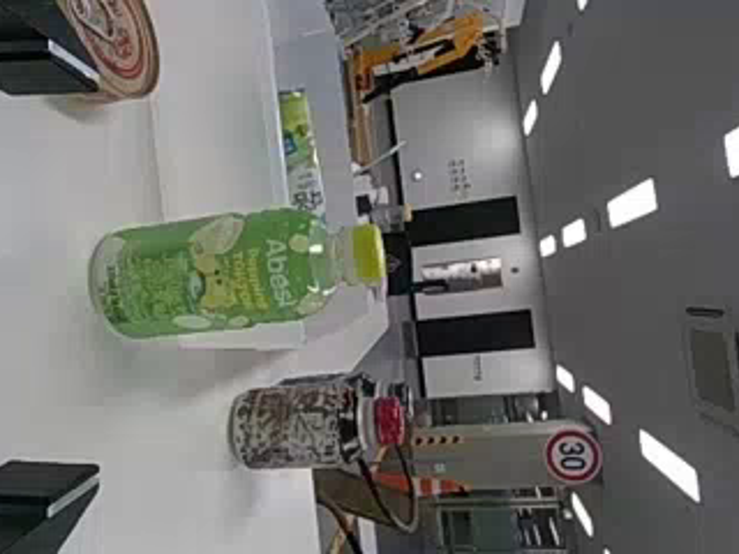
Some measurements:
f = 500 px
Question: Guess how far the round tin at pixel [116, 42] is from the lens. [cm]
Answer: Roughly 25.7 cm from the viewpoint.

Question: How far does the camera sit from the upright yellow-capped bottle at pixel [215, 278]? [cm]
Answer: Approximately 25.2 cm.

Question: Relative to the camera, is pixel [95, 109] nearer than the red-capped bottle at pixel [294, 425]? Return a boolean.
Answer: True

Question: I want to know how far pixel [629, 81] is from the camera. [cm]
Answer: Roughly 462.6 cm.

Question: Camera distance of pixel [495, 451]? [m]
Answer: Its depth is about 7.365 m.

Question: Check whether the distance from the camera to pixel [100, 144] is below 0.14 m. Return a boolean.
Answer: False

